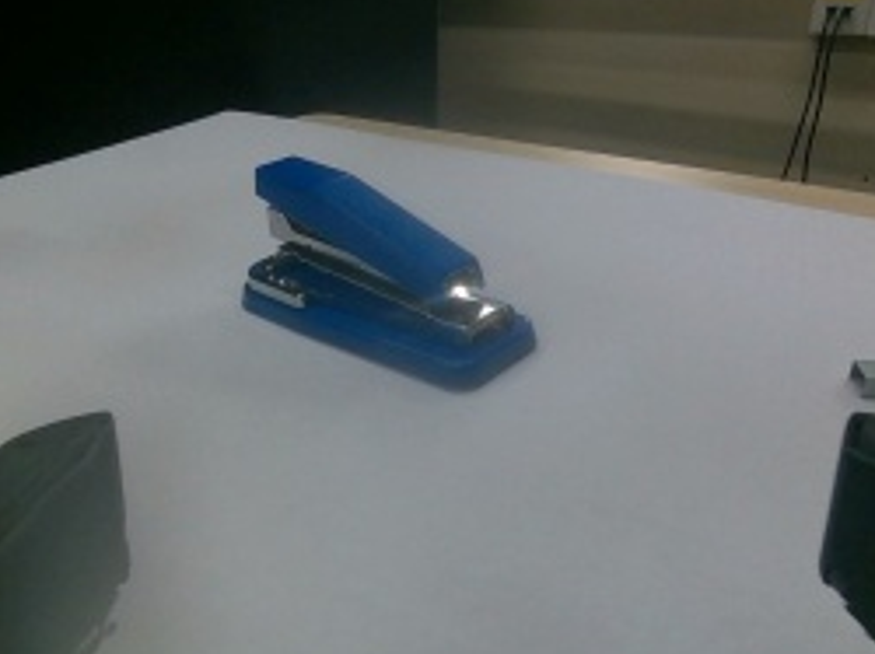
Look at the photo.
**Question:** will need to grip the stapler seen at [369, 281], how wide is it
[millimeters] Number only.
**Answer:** 57

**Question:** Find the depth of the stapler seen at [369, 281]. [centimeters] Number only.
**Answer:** 30.4

